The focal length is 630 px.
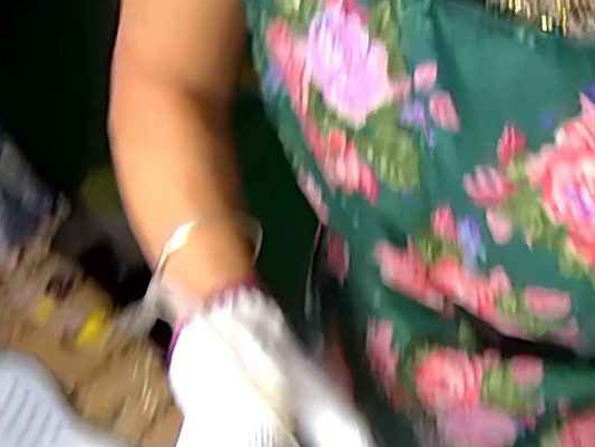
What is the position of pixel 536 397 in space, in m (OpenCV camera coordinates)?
(0.127, 0.092, 0.312)

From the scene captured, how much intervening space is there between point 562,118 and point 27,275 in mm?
688

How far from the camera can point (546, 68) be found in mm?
174

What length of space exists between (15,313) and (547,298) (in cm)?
65.3

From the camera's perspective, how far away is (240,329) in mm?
283

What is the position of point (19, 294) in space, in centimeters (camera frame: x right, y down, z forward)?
(-30.4, 8.4, 74.3)

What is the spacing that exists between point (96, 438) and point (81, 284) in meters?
0.18

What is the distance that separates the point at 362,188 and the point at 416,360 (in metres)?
0.13

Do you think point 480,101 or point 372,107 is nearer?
point 480,101

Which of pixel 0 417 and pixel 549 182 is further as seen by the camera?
pixel 0 417

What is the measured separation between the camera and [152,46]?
1.217ft

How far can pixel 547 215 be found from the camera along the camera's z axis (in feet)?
0.65

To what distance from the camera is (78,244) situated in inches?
33.46

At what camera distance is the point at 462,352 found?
1.077 ft

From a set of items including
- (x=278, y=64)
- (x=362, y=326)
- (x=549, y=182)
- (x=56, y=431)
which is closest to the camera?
(x=549, y=182)

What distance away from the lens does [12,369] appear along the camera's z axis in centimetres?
65.6

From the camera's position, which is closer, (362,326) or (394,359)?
(394,359)

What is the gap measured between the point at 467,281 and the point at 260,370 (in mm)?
94

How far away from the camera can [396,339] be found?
0.34 m

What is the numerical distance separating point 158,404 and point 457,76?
0.53 metres

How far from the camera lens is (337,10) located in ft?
0.74

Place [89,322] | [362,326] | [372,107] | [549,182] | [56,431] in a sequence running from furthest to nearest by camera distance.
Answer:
[89,322]
[56,431]
[362,326]
[372,107]
[549,182]

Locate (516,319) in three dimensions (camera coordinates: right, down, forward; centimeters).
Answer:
(9.0, 3.9, 24.6)
